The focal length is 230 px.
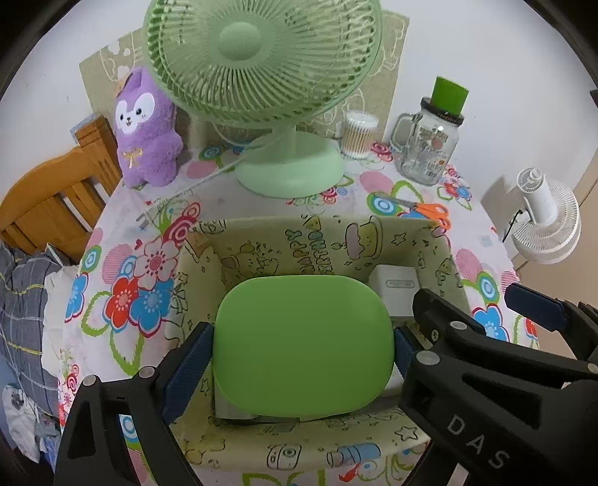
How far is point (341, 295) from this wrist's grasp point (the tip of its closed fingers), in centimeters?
3.1

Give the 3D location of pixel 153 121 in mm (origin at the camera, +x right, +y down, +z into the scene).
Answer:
(-224, -210, 243)

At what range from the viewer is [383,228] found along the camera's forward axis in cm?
16.5

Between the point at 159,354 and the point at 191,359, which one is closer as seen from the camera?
the point at 191,359

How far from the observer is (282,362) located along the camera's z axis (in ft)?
0.326

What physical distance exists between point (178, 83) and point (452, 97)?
1.104 feet

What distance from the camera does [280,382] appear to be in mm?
95

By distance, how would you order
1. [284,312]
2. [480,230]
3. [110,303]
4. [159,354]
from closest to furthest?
[284,312] < [159,354] < [110,303] < [480,230]

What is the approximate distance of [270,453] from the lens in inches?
3.31

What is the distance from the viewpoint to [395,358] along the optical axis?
0.331ft

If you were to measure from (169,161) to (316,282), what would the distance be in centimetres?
33.9

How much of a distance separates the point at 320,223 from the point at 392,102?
1.211 ft

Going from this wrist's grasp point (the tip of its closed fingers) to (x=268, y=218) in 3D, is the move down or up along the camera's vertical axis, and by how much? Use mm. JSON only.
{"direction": "up", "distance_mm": 64}

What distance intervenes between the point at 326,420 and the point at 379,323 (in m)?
0.100

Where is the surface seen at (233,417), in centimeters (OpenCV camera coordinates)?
(-4.7, 10.6, 12.6)

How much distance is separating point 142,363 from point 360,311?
0.228 m

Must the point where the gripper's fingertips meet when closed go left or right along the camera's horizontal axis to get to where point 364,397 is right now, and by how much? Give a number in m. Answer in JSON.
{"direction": "right", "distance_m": 0.030}

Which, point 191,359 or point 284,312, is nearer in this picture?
point 191,359

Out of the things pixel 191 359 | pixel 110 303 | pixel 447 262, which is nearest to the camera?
pixel 191 359

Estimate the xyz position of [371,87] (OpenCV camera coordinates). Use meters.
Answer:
(0.126, -0.315, 0.315)

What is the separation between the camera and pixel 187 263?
139 millimetres

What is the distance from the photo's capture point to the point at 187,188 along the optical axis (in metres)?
0.317

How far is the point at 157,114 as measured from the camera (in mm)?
241

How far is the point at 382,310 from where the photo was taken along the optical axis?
0.362 feet

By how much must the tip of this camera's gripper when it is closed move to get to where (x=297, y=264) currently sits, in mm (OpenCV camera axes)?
(-4, -32, 62)

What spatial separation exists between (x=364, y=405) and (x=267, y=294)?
74 millimetres
